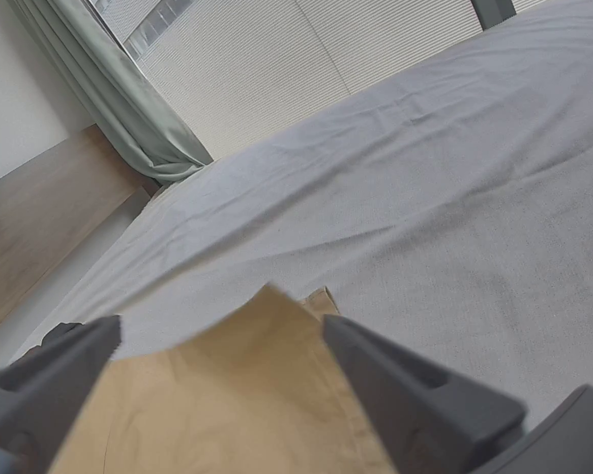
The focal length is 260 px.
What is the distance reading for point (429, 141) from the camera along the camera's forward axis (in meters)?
0.40

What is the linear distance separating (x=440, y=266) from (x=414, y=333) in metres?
0.07

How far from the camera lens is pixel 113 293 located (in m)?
0.53

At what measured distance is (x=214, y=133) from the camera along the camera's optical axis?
1094 mm

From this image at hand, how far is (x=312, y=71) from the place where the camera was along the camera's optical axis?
35.79 inches

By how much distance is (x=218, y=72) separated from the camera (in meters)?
0.92

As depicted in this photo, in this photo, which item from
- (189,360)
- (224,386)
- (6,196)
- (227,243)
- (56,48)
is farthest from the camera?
(56,48)

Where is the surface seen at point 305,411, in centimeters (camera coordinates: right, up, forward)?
(1.4, -13.4, 19.4)

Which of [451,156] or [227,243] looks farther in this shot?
[227,243]

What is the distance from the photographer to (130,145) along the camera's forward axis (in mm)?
948

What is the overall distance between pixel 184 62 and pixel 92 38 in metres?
0.43

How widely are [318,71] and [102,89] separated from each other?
3.065 ft

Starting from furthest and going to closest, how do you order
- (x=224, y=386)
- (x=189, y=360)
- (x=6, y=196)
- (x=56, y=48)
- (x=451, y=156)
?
1. (x=56, y=48)
2. (x=6, y=196)
3. (x=451, y=156)
4. (x=189, y=360)
5. (x=224, y=386)

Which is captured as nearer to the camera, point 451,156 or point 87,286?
point 451,156

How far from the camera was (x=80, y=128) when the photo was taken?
2.877 feet

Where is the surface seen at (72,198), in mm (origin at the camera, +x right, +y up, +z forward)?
(-872, 118, 786)

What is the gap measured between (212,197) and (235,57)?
629 millimetres

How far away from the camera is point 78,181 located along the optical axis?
0.82 m

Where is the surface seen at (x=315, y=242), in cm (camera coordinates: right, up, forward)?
(2.5, -0.8, 36.1)

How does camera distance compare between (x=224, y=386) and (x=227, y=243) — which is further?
(x=227, y=243)

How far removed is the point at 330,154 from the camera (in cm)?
55.0

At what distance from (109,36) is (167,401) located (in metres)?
1.34

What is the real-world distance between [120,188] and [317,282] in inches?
42.86
